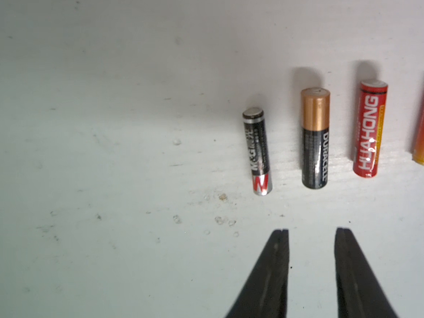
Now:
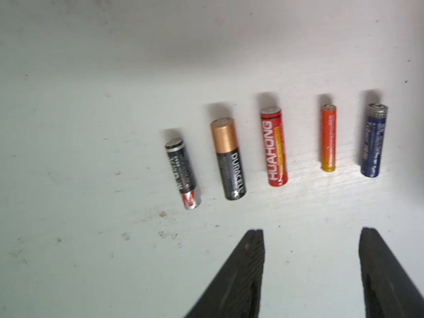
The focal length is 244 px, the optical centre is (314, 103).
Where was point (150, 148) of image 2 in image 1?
[220, 116]
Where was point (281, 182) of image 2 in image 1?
[371, 172]
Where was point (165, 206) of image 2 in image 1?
[228, 188]
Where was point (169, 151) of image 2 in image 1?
[247, 122]
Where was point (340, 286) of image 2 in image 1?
[399, 292]
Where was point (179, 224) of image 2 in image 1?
[239, 210]
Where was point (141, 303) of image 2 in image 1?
[184, 294]
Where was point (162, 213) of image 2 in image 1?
[222, 196]
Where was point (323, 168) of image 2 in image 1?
[417, 160]
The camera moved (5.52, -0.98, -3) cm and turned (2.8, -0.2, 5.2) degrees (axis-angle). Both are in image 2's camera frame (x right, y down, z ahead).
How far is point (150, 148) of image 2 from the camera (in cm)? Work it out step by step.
Same point in image 1: (220, 116)
Lens distortion: small
Without the rotation = (220, 116) rotated by (-2.8, 0.2, -5.2) degrees = (223, 136)
Disparity in x = 223 − 150 = 73 px
Pixels from centre = 223 − 314 = -91 px
Depth = (focal length × move right − pixels from centre × move ahead) / disparity = (244 × 5.52 − (-91) × (-3)) / 73 = (1346.88 − 273) / 73 = 1073.88 / 73 = 14.7 cm
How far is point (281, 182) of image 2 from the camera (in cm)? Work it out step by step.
Same point in image 1: (371, 172)
Lens distortion: small, but non-square pixels can throw off triangulation
Depth by eye ≈ 15.7 cm
